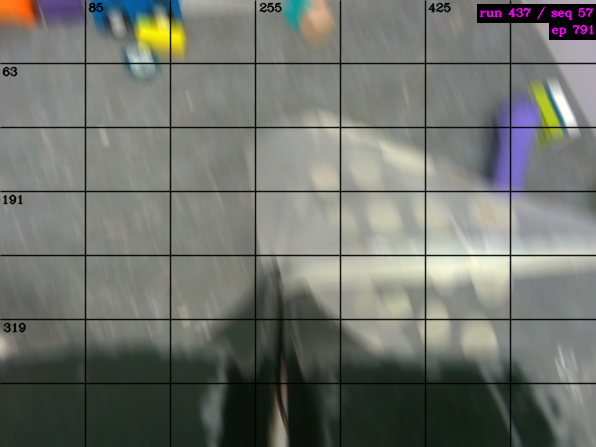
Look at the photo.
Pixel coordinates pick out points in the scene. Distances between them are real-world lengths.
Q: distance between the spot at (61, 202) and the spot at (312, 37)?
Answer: 0.345m
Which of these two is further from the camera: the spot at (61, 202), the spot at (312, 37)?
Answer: the spot at (312, 37)
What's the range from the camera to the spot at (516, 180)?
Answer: 0.474m
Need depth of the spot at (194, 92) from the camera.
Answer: 0.446m
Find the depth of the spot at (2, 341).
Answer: 0.286m
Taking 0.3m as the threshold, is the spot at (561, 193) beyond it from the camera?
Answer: yes
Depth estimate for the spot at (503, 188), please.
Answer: 0.472m
